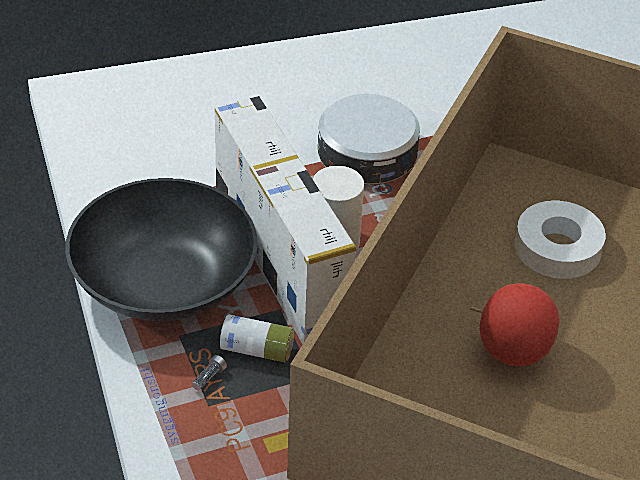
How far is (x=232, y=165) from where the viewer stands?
112.8 centimetres

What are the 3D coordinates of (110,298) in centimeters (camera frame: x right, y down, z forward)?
(-15.8, 4.4, 109.3)

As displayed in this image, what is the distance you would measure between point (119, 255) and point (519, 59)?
359 millimetres

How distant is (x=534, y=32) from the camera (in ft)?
4.49

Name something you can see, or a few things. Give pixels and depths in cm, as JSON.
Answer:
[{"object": "bolt", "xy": [209, 371], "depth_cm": 104.7}, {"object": "box", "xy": [282, 212], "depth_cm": 104.8}]

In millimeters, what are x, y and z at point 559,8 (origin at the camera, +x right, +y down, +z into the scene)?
(231, -223, 1399)

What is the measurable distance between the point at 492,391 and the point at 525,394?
24mm

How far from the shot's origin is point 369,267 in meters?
0.99

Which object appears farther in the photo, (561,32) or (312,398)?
(561,32)

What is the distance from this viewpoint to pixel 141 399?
1.04 metres

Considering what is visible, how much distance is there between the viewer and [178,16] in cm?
252.0

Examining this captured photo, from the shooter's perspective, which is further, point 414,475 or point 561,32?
point 561,32

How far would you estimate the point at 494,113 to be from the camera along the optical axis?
122.6 centimetres

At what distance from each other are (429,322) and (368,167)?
0.16 meters

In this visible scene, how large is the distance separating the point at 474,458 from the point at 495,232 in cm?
31.4

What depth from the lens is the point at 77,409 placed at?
1.90 m

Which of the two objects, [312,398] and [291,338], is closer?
[312,398]

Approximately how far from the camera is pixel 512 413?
3.403 feet
